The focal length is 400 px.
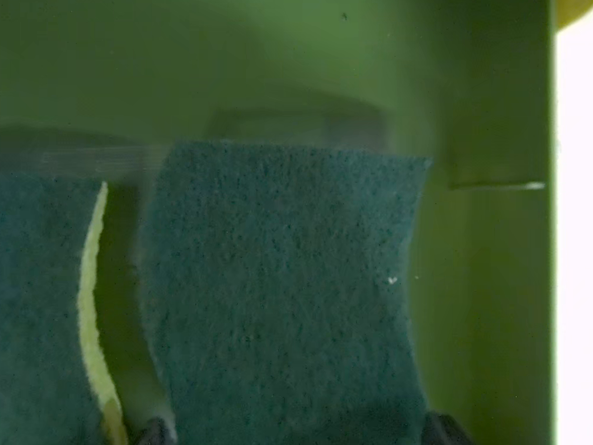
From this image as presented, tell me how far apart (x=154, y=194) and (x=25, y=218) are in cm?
2.9

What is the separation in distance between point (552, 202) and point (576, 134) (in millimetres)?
65

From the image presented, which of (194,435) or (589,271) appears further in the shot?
(589,271)

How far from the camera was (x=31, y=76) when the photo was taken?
112 millimetres

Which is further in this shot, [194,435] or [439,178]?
[439,178]

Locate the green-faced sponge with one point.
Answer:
(282,298)

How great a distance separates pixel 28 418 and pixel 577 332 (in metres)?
0.164

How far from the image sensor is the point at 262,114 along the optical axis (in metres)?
0.119

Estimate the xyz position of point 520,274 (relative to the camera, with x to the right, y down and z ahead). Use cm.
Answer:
(5.5, 1.2, 9.6)

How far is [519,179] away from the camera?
96 mm

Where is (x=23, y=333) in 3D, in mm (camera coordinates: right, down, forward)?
(-63, 24, 92)

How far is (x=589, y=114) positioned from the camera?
13.3 centimetres

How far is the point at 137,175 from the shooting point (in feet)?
0.378

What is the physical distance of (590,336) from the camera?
0.446 ft

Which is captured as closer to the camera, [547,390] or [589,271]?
[547,390]

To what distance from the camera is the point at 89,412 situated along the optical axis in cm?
9.3

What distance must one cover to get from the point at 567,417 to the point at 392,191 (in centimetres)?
10.2

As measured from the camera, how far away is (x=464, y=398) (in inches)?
4.61
